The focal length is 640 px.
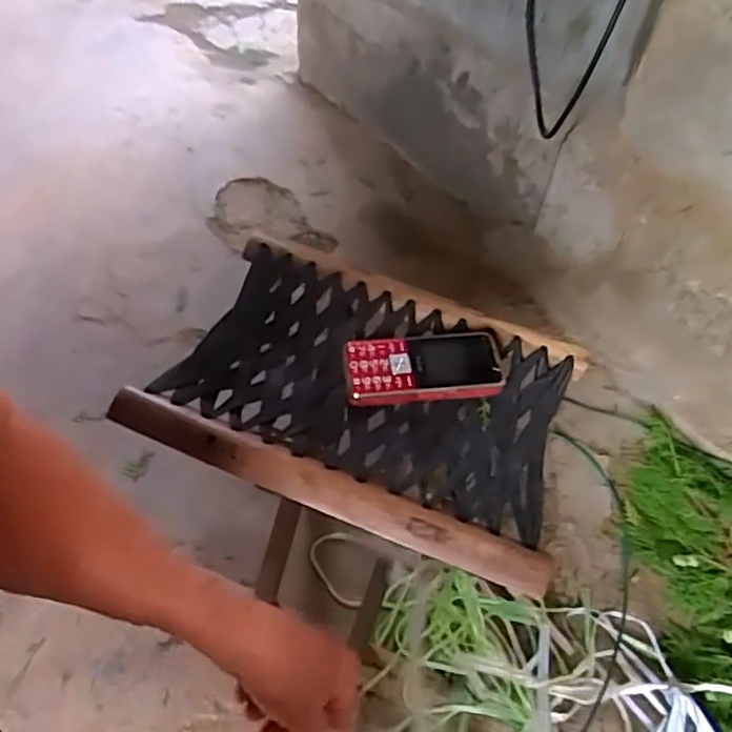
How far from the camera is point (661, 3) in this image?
0.838 meters

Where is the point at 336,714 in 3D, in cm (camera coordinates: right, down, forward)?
(-1.9, 22.6, 41.4)

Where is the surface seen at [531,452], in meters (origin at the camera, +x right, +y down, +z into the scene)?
(0.126, 0.066, 0.489)

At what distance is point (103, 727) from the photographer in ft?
1.983

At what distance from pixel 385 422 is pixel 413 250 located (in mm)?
698

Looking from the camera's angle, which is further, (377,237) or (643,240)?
(377,237)

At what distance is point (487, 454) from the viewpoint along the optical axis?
0.474m

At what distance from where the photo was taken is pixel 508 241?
42.95 inches

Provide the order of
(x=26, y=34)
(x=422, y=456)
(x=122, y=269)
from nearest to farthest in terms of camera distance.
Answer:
1. (x=422, y=456)
2. (x=122, y=269)
3. (x=26, y=34)

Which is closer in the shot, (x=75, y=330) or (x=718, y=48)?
(x=718, y=48)

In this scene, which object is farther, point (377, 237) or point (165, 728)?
point (377, 237)

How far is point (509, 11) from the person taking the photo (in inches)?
39.50

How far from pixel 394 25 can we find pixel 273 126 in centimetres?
33.2

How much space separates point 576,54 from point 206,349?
738 millimetres

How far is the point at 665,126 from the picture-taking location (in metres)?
0.850

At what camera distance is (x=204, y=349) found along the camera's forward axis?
0.508 metres

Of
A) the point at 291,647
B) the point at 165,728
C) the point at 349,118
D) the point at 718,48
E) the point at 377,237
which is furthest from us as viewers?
the point at 349,118

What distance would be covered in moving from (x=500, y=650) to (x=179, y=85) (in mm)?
1313

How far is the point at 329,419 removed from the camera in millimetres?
481

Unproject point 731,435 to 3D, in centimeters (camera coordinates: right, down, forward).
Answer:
(48.6, 9.3, 85.2)

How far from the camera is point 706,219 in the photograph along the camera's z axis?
2.670ft

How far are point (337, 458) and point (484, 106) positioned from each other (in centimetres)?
80.8

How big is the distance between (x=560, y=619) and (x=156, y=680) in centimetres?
42.9
